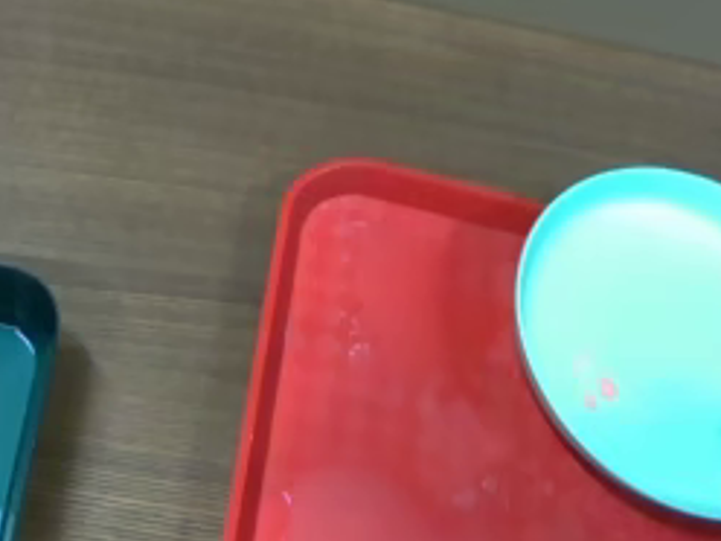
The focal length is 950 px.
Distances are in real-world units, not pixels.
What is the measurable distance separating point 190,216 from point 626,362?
231 mm

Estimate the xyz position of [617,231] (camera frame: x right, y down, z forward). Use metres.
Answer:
(0.134, -0.020, 0.532)

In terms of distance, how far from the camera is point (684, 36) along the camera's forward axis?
63.4cm

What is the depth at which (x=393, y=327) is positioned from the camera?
1.546 ft

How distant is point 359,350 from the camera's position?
458 mm

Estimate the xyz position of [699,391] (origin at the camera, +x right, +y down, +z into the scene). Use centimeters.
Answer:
(16.6, 6.1, 50.3)

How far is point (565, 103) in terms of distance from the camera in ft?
1.955

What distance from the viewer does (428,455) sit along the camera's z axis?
440mm

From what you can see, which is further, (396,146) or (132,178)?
(396,146)

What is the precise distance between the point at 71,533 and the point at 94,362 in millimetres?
80

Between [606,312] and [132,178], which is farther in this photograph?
[606,312]

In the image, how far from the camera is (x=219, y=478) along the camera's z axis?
0.406m

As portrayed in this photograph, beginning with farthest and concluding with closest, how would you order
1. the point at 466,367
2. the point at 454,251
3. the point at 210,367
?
the point at 454,251
the point at 466,367
the point at 210,367

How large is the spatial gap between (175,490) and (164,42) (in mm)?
262

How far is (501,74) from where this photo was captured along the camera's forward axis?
0.594 meters

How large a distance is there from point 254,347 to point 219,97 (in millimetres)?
154

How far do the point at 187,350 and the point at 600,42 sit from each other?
1.164 feet

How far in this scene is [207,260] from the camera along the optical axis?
463 mm

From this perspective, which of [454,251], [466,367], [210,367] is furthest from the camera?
[454,251]

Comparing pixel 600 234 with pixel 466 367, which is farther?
pixel 600 234

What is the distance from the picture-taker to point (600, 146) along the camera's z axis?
584 mm

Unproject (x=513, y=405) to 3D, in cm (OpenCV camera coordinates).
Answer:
(7.1, 6.5, 46.9)

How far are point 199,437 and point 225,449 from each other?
0.013m
